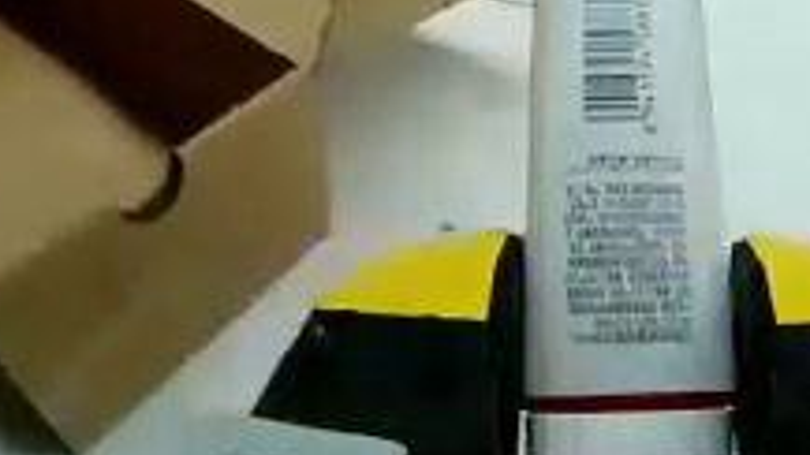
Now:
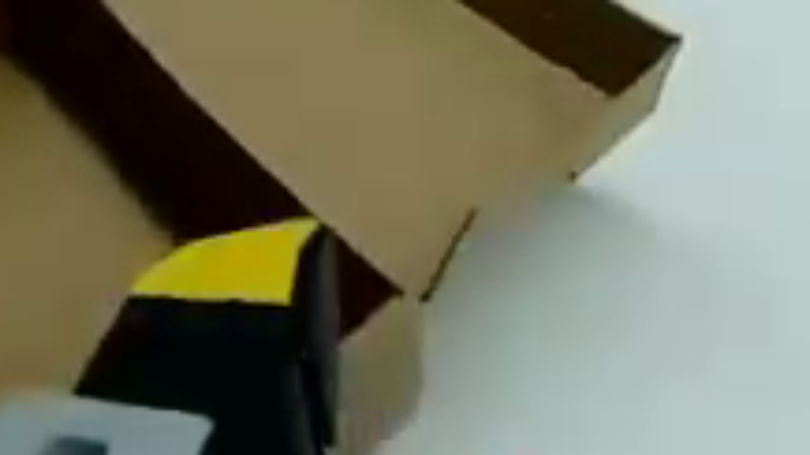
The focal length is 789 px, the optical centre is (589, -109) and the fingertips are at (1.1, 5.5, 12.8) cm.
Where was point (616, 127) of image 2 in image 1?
out of view
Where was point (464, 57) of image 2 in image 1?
out of view
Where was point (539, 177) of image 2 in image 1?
out of view
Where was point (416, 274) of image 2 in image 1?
[306, 48]
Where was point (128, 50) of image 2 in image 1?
out of view
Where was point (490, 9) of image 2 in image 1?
out of view
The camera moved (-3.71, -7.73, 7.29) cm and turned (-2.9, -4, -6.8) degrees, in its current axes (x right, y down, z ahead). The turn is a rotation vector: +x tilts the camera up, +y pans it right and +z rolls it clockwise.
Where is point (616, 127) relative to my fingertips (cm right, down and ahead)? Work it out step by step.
In image 1: out of view, so can't triangulate
Depth ~ 31.0 cm
Right of the camera ~ 1.1 cm
Down from the camera ~ 9.6 cm
Offset = (right, down, depth) - fingertips = (1.1, 9.6, 31.0) - (1.1, 5.5, 12.8) = (0.0, 4.1, 18.2) cm
Between the fingers? no
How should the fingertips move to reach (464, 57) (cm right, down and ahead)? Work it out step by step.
In image 1: out of view, so can't triangulate
Depth ~ 33.1 cm
Right of the camera ~ -5.4 cm
Down from the camera ~ 7.2 cm
Offset = (right, down, depth) - fingertips = (-5.4, 7.2, 33.1) - (1.1, 5.5, 12.8) = (-6.5, 1.7, 20.3) cm
Between the fingers? no
